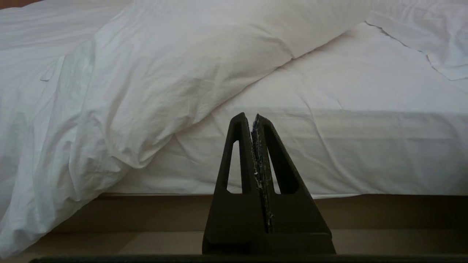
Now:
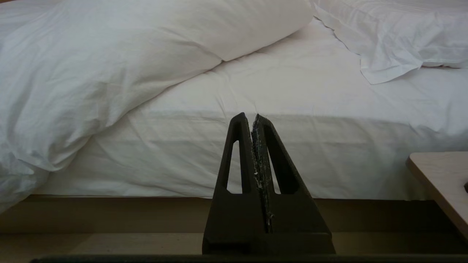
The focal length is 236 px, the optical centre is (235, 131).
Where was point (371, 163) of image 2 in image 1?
[450, 159]
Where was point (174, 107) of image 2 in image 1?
[258, 104]
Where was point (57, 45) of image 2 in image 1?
[151, 42]
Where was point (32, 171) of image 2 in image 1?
[118, 169]
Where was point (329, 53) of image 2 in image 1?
[389, 50]
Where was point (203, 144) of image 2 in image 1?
[285, 140]
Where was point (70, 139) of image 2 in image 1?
[159, 136]
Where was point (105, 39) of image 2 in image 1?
[199, 36]
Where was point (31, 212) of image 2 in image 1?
[86, 211]
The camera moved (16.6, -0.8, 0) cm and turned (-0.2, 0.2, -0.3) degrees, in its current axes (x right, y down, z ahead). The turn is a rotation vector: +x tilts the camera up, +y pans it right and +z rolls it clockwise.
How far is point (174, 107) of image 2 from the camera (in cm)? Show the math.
In image 1: (258, 104)
Lens distortion: small
Corrected for the turn = (258, 104) rotated by (0.2, -0.2, 0.3) degrees = (257, 103)
Shift in x = 257 - 174 = 83 px
Pixels from centre = 257 - 235 = 22 px
Depth = (focal length · move right - pixels from centre · move ahead) / shift = (236 · 16.6 - 22 · 0) / 83 = (3917.6 - 0) / 83 = 3917.6 / 83 = 47.2 cm
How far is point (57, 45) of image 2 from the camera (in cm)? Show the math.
In image 1: (151, 42)
Lens distortion: small
Corrected for the turn = (151, 42) rotated by (0.2, -0.2, 0.3) degrees = (150, 41)
Shift in x = 150 - 57 = 93 px
Pixels from centre = 150 - 235 = -85 px
Depth = (focal length · move right - pixels from centre · move ahead) / shift = (236 · 16.6 - (-85) · 0) / 93 = (3917.6 - 0) / 93 = 3917.6 / 93 = 42.1 cm
